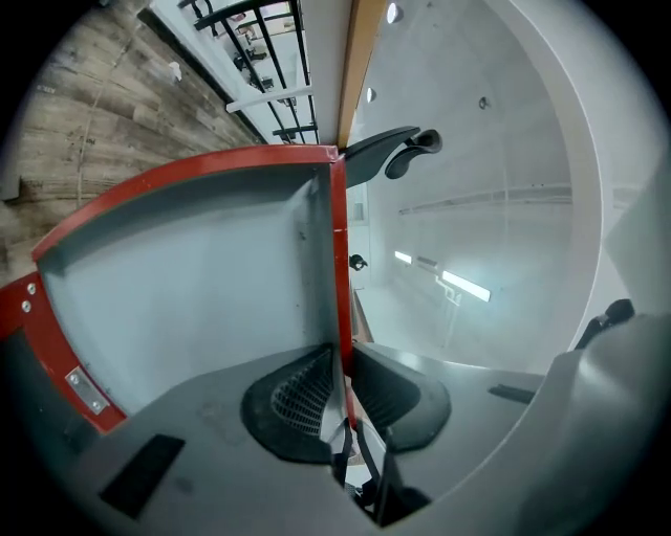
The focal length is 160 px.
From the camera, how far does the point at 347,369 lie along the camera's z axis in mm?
84

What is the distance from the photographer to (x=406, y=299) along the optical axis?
4883 mm

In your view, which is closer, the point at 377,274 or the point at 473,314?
the point at 473,314

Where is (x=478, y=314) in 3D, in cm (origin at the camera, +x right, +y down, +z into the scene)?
(255.1, 87.7, 229.6)

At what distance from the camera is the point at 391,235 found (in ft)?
19.253

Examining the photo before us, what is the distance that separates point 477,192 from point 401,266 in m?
3.524

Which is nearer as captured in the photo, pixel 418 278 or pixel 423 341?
pixel 423 341

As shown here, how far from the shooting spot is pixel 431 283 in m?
3.491

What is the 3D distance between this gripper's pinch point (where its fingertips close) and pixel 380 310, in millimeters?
4656

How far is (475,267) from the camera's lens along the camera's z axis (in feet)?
8.296

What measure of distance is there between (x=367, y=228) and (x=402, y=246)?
4.785 feet

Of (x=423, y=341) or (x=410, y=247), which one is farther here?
(x=410, y=247)

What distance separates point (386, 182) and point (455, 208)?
10.917ft

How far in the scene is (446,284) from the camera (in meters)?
2.809

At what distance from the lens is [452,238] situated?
3.142 metres

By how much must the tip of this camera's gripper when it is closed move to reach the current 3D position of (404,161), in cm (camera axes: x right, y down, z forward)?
(27.9, -52.0, 48.9)

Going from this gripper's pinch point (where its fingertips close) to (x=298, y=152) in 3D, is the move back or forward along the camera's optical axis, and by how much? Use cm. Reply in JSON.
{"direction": "back", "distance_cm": 4.8}

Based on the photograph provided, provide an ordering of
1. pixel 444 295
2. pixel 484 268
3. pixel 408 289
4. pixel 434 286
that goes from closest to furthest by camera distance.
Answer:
pixel 484 268, pixel 444 295, pixel 434 286, pixel 408 289

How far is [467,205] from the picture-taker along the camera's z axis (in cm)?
256.1

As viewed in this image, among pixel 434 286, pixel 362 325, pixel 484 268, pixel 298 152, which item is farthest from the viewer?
pixel 362 325

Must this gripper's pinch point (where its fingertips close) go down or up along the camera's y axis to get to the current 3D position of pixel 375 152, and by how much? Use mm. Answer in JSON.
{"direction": "up", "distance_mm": 396}

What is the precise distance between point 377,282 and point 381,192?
3478 mm

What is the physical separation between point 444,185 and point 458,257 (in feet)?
5.648

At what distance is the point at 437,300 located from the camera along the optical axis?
11.217 feet

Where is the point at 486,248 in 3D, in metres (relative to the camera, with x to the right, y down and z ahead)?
(2.628, -0.326, 2.217)

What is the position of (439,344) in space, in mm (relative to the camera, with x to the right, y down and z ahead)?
(2130, 1661, 2843)

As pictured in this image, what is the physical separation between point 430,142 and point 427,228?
4278 mm
